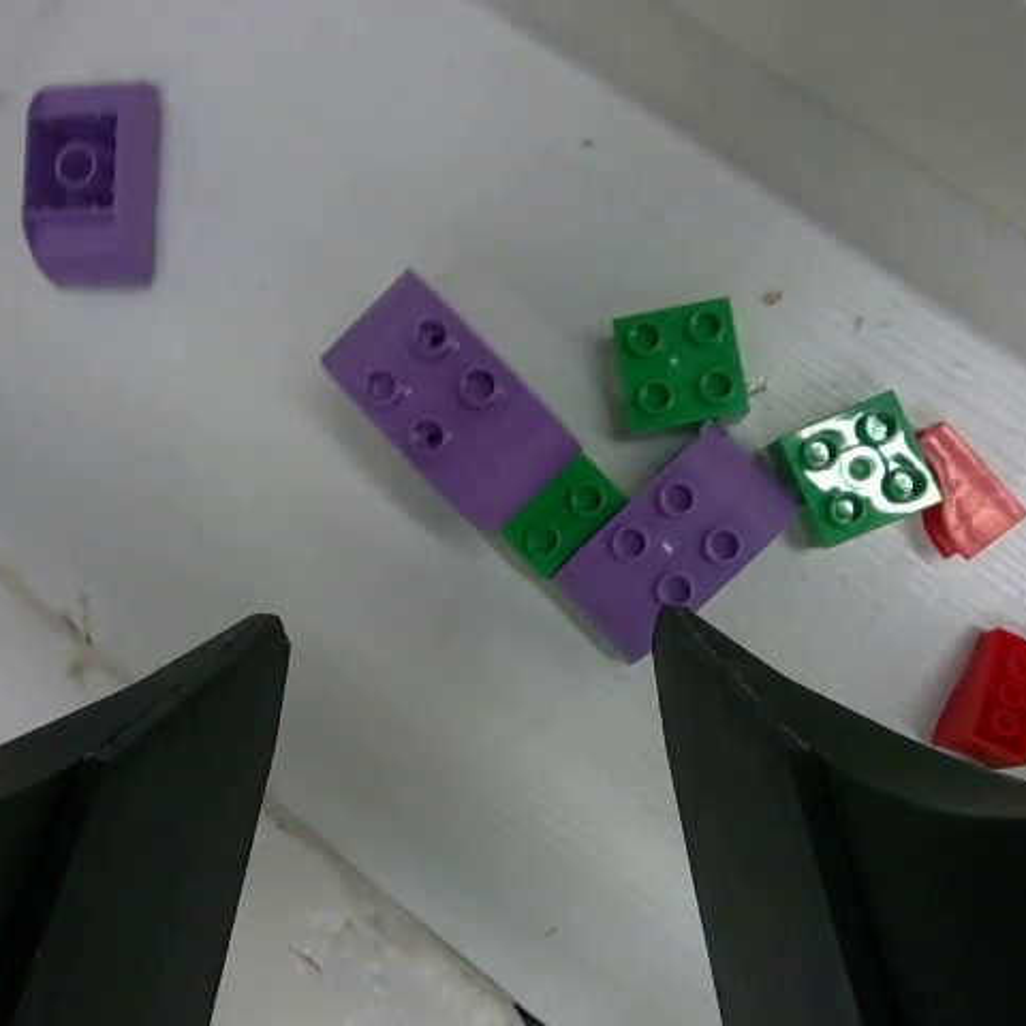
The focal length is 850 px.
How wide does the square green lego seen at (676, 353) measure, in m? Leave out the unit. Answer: 0.030
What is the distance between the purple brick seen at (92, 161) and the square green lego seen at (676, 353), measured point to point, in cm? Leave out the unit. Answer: 17.9
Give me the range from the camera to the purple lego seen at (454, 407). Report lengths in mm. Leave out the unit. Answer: 195
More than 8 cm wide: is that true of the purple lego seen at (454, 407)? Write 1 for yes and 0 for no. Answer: 0
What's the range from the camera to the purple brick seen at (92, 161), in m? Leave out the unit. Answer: 0.247
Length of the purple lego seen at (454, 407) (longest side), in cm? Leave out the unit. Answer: 6.0
